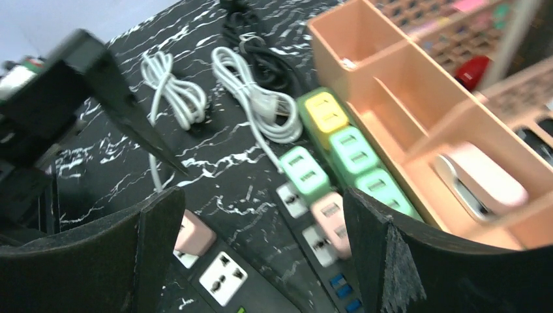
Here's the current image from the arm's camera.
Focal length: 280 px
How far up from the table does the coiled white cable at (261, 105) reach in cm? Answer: 4.6
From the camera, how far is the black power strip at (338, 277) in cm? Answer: 22.9
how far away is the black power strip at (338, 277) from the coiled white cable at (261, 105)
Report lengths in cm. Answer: 18.8
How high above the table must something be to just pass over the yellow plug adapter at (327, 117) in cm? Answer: 7.6
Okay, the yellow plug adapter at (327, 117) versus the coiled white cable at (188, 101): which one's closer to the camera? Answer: yellow plug adapter
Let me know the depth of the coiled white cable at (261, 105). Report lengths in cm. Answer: 31.2
